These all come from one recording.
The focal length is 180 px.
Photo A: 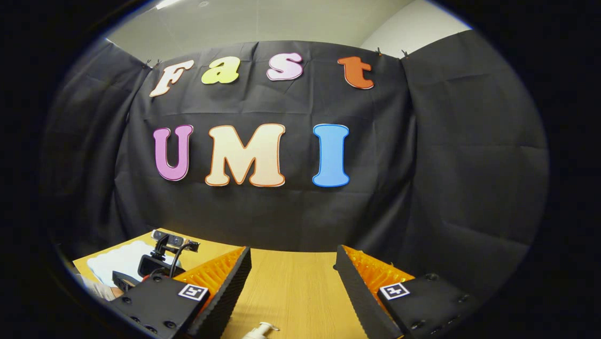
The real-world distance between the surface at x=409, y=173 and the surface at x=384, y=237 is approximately 386 millimeters.
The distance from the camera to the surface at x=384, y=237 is 735 millimeters.
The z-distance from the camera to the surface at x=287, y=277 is 504 millimeters.
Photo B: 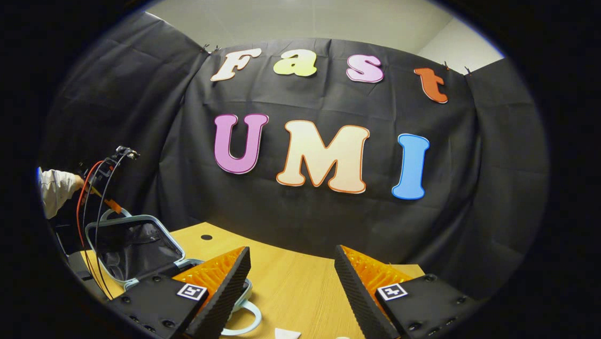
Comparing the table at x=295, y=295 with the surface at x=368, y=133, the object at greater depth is the surface at x=368, y=133.
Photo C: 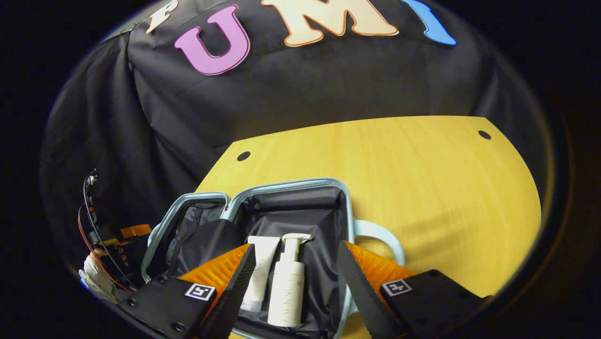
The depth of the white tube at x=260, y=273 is 230 millimeters.
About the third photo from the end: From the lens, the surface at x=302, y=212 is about 760 millimeters away.
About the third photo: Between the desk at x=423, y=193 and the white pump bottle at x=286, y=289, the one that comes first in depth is the white pump bottle.
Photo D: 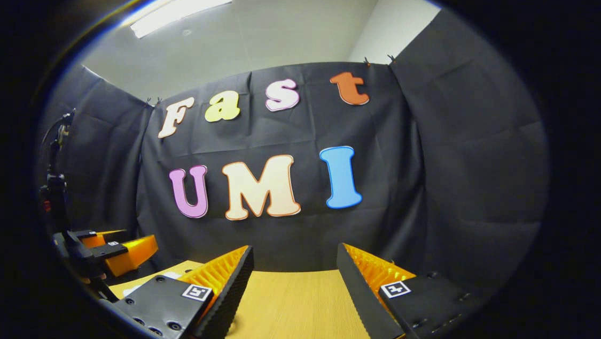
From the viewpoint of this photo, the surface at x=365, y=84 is 893 millimeters away.
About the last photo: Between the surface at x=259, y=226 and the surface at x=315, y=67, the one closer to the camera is the surface at x=259, y=226.
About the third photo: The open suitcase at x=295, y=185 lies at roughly 315 millimeters from the camera.
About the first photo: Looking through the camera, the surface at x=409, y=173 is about 736 millimeters away.
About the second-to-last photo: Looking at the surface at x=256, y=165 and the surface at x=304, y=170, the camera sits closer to the surface at x=304, y=170.
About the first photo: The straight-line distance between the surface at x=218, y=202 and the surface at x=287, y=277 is 505 millimeters.
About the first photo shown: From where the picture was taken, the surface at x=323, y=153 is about 770 millimeters away.
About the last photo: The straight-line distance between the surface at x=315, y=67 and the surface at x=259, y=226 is 1167 millimeters.
